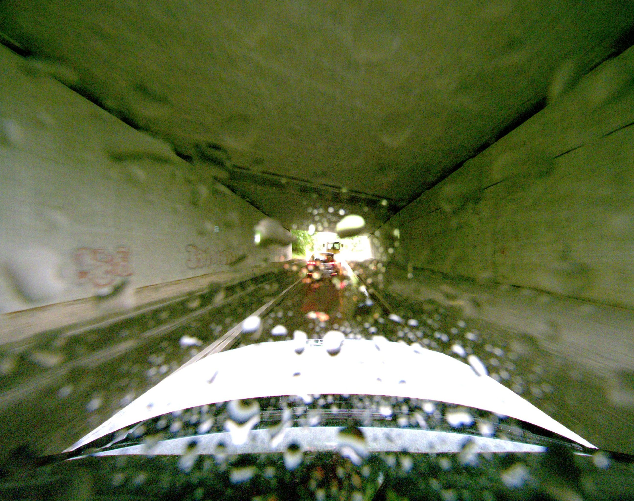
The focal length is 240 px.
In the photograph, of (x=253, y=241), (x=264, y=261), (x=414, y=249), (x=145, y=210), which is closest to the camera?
(x=145, y=210)

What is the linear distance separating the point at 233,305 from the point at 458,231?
36.8ft

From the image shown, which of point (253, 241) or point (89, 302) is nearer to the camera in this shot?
point (89, 302)

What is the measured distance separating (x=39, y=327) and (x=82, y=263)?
335 cm

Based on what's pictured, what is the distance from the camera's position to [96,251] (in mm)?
7661

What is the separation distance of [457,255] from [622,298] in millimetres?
7173

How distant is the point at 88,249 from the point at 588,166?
14.1 m

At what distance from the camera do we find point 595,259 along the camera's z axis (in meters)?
5.73

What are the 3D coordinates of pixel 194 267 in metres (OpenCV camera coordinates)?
(-6.92, 0.97, 12.96)

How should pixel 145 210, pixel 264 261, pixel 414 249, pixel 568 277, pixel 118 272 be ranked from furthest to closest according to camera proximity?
pixel 264 261 → pixel 414 249 → pixel 145 210 → pixel 118 272 → pixel 568 277

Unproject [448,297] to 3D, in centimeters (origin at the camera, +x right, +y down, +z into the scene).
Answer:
(365, 136, 681)

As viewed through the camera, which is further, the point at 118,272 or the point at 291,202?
the point at 291,202

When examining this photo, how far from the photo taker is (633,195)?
496cm

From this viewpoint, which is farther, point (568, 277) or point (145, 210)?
point (145, 210)

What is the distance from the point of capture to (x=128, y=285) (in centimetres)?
882

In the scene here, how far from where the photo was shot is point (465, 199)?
11451 mm

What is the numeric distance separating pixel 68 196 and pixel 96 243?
1.55m

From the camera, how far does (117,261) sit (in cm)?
842

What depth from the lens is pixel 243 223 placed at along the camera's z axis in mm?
19766

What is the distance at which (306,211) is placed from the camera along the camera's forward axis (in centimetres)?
2645

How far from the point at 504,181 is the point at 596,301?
187 inches

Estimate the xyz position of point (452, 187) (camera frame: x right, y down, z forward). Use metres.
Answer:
(5.85, -2.71, 10.56)

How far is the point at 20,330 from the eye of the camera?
4530 millimetres
